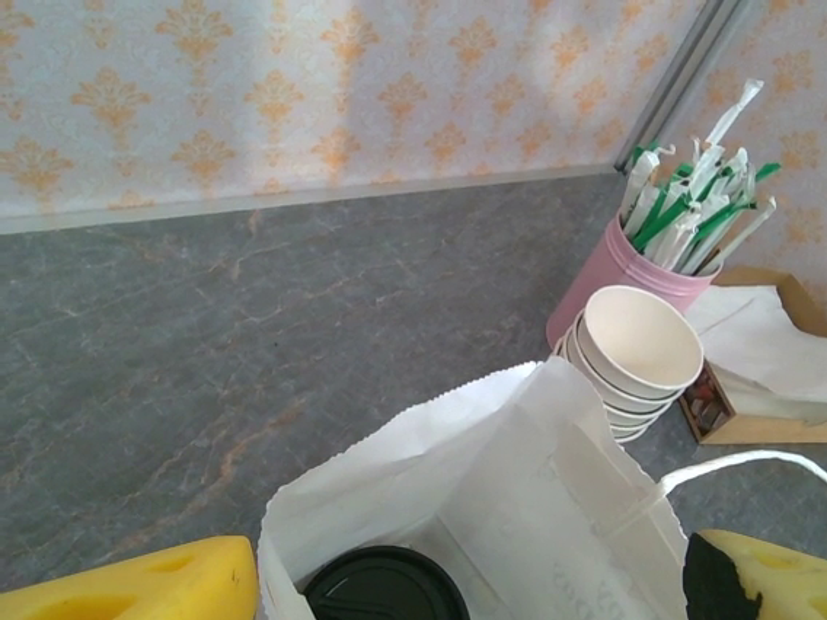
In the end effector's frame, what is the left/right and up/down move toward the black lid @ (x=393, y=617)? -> Left: 1.3 in, then down: 5.9 in
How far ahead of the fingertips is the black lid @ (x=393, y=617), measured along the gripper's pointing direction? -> 4.3 in
